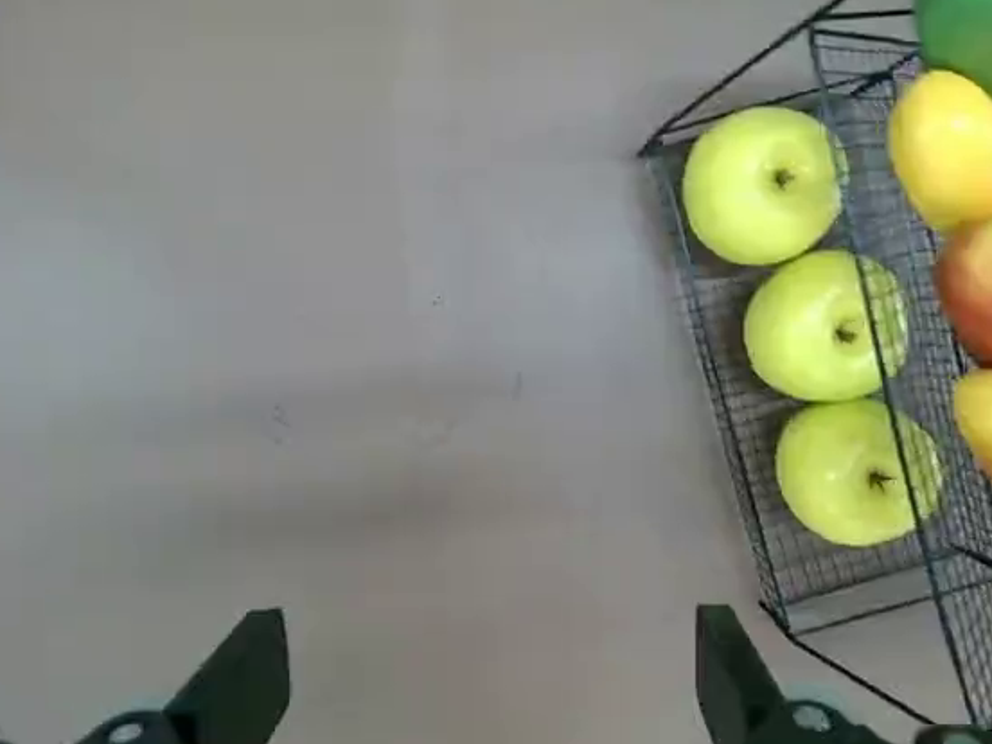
Operator: Does the green apple seen at <840, 462> lie on the left-hand or right-hand side of the gripper?
Robot: right
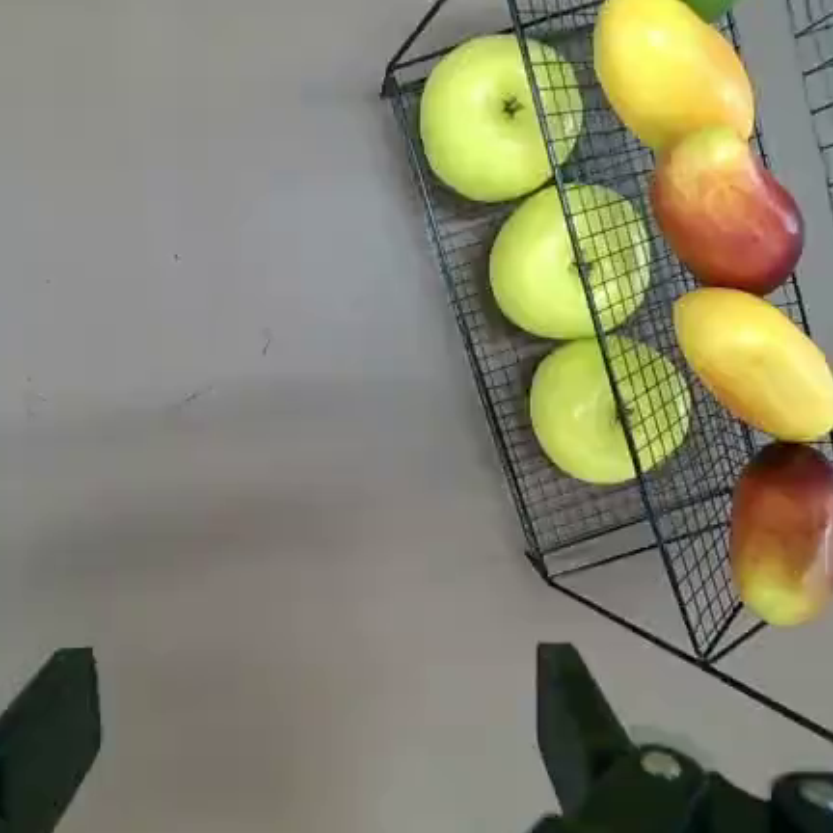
Operator: Does the green apple seen at <484, 145> lie on the left-hand or right-hand side of the gripper?
Robot: right
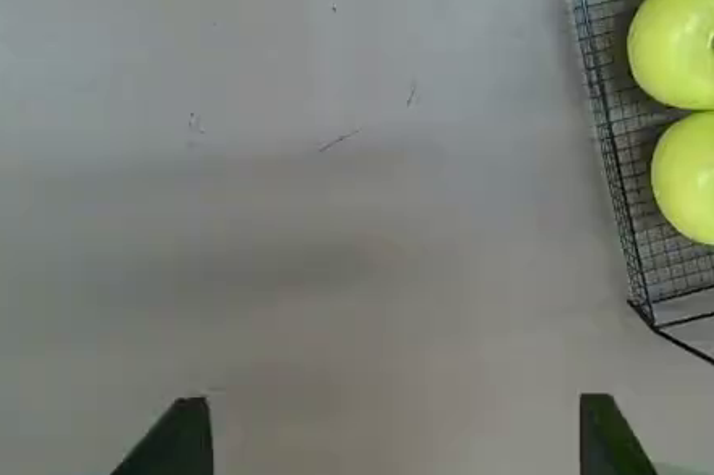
Operator: Does the green apple seen at <693, 55> lie on the left-hand or right-hand side of the gripper?
Robot: right
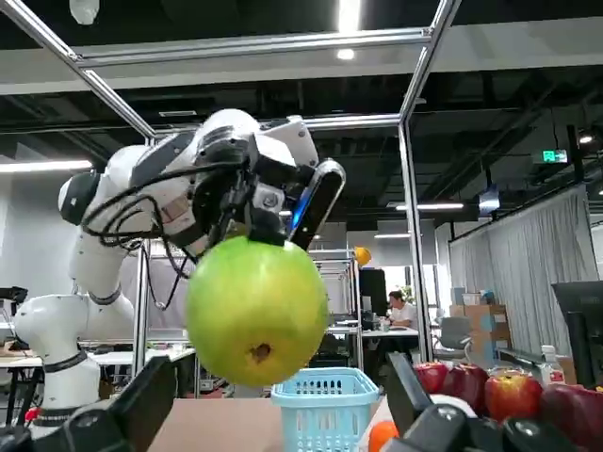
Operator: Does the apple seen at <256, 297> lie on the left-hand or right-hand side of the gripper?
Robot: left
